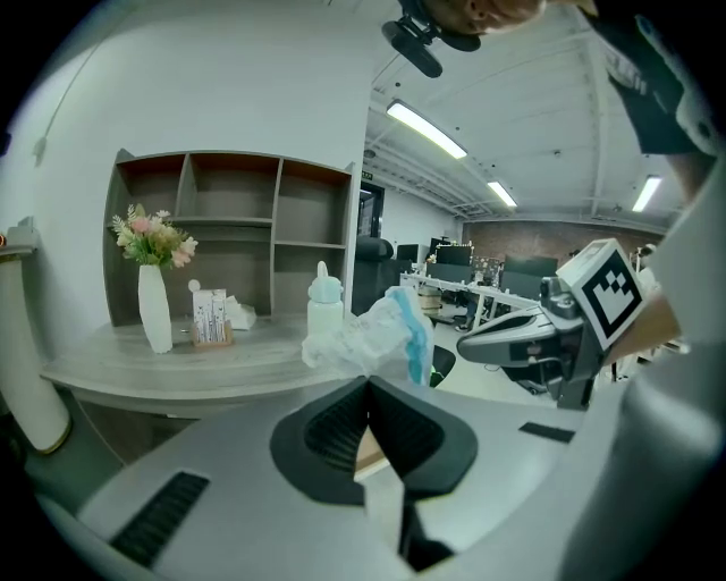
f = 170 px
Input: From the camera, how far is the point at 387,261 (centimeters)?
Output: About 121.8 centimeters
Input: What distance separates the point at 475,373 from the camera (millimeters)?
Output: About 1380 millimeters
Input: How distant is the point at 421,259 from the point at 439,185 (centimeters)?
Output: About 176.2 centimeters
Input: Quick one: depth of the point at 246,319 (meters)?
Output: About 0.468 meters
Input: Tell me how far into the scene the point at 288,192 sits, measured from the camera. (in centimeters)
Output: About 56.6 centimeters
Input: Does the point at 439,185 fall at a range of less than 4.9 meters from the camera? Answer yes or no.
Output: Yes
